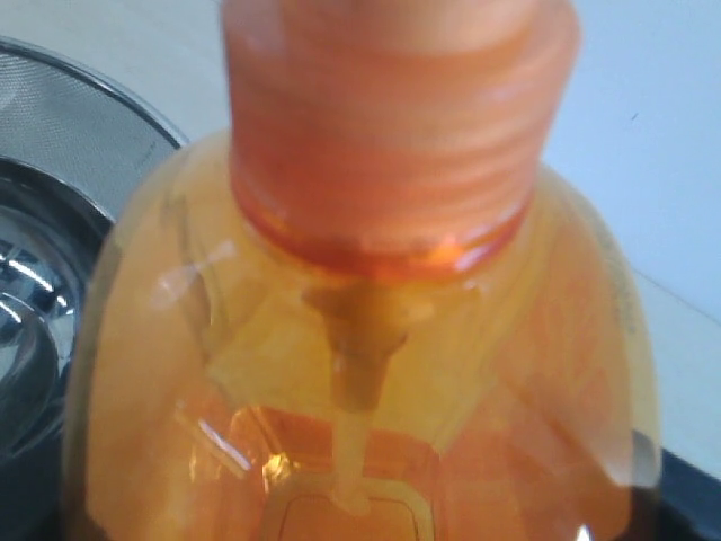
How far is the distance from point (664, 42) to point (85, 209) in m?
0.315

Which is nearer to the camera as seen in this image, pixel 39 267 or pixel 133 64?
pixel 39 267

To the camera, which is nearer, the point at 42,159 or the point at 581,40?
the point at 42,159

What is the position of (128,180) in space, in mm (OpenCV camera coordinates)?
(-92, -29, 224)

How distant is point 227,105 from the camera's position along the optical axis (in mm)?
356

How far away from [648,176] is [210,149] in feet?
0.938

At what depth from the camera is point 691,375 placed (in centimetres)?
36.9

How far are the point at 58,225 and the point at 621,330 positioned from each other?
1.095 ft

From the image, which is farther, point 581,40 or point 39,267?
point 581,40

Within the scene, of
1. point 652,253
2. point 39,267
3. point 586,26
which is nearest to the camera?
point 39,267

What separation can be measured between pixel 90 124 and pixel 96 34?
6.10 inches

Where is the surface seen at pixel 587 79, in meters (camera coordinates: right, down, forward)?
(0.142, -0.108, 0.350)

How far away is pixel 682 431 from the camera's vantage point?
0.338 metres

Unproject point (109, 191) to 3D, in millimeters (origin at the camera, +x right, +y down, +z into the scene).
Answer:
(-98, -24, 220)

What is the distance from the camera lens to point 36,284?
0.206 meters

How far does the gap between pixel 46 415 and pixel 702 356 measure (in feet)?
1.287

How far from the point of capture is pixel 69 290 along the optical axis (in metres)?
0.208

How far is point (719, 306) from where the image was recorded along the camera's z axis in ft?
1.362

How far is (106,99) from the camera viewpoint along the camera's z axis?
0.231 metres

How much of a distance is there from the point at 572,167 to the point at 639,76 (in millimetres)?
75

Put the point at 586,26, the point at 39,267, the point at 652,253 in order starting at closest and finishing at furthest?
the point at 39,267 < the point at 586,26 < the point at 652,253

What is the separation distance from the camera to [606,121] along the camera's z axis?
362mm

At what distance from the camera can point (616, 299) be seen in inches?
15.21
